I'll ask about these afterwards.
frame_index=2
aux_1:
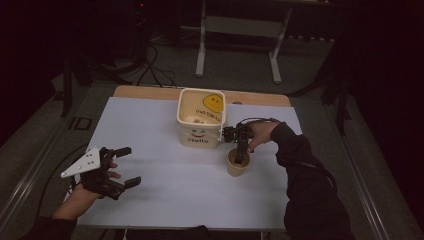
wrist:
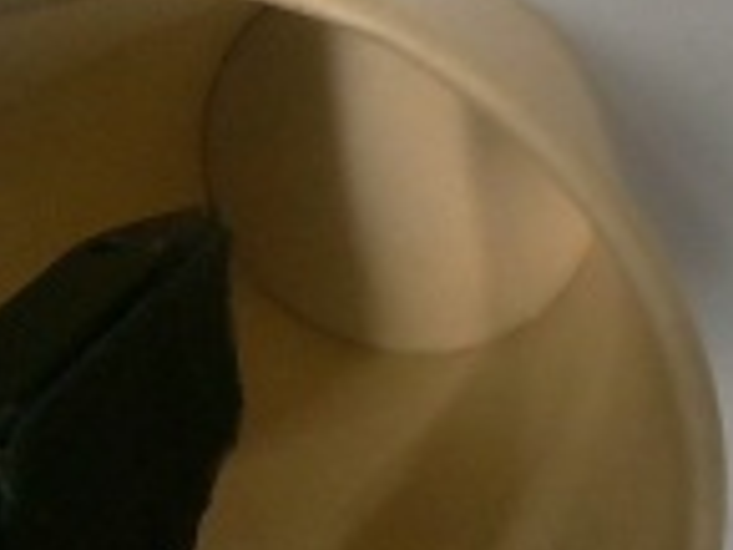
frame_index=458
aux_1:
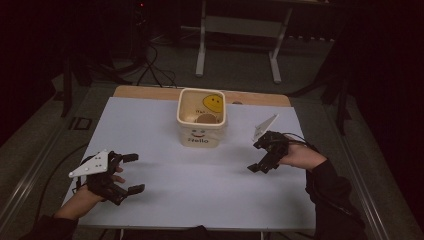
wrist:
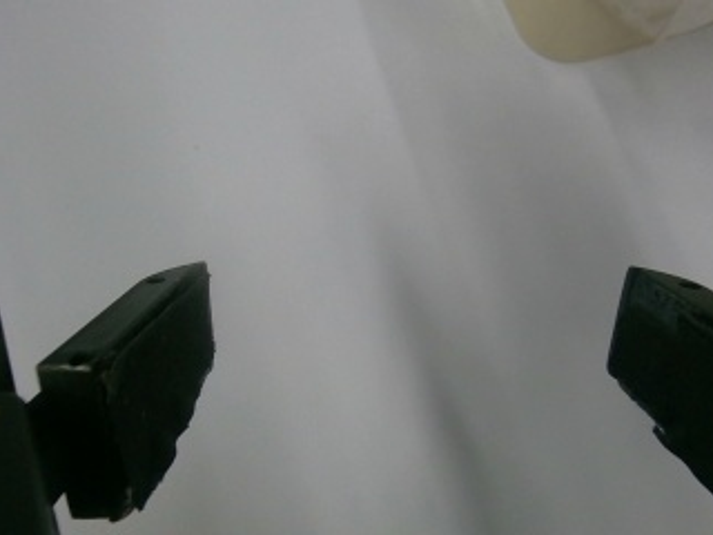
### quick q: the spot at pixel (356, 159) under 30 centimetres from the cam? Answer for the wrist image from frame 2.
Yes

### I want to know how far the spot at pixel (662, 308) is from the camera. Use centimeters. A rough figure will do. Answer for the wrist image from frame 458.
Maybe 8 centimetres.

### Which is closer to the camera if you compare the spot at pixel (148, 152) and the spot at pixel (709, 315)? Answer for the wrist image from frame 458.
the spot at pixel (709, 315)

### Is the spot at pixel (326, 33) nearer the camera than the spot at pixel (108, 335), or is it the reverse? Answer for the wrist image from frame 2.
The spot at pixel (108, 335) is in front.

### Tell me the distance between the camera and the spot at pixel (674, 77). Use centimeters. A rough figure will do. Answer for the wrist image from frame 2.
Roughly 13 centimetres.

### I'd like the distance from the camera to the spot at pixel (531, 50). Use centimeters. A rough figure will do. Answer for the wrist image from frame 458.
22 centimetres or so.

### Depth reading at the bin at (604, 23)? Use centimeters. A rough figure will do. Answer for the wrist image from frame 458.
Somewhere near 21 centimetres.

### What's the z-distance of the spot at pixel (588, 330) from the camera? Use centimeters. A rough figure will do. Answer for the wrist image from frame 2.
It's roughly 13 centimetres from the lens.

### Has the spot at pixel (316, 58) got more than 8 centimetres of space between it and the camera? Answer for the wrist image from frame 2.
Yes

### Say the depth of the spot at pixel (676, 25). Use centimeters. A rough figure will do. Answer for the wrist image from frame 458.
Maybe 22 centimetres.

